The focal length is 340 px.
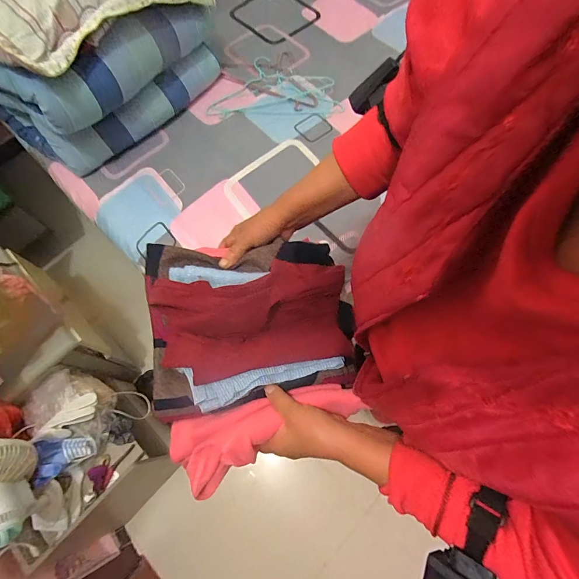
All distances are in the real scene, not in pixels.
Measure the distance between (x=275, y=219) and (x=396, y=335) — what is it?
0.244 metres

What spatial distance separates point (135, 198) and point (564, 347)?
1.050 m

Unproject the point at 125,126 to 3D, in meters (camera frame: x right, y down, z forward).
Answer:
(-0.491, -0.487, 1.007)

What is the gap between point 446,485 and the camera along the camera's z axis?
0.309 meters

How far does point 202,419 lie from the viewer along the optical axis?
439 millimetres

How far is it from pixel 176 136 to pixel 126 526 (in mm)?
1288

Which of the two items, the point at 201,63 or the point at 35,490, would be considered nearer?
the point at 35,490

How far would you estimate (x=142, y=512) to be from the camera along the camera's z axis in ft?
3.745

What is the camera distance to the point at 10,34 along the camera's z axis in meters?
0.742

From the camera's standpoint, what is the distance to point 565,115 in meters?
0.157

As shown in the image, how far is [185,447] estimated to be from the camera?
0.435 metres

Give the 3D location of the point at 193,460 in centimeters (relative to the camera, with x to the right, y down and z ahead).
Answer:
(-11.5, 20.5, 40.5)

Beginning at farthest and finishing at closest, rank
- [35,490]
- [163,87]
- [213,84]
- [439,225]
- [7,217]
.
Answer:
[7,217] > [213,84] > [163,87] > [35,490] > [439,225]

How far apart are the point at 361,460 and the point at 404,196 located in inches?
10.58

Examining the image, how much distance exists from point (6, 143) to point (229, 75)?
1.094 meters

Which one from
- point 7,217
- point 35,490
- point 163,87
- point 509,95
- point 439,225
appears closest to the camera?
point 509,95

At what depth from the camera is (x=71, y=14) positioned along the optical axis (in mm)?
777

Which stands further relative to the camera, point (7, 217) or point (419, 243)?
point (7, 217)

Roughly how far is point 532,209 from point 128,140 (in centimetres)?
115.0

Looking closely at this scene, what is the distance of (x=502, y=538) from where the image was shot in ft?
0.926

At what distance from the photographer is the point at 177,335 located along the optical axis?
1.455 feet

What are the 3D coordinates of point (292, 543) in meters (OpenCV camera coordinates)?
(0.010, 0.923, 1.227)

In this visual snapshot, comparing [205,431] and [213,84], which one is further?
[213,84]
